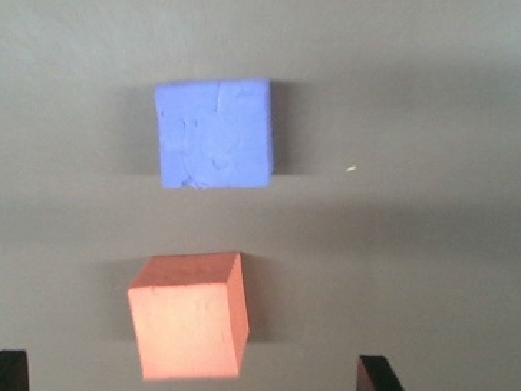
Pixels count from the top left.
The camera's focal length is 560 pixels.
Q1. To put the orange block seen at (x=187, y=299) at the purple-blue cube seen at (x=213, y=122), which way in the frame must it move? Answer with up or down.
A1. up

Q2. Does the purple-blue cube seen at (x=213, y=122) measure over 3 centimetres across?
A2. yep

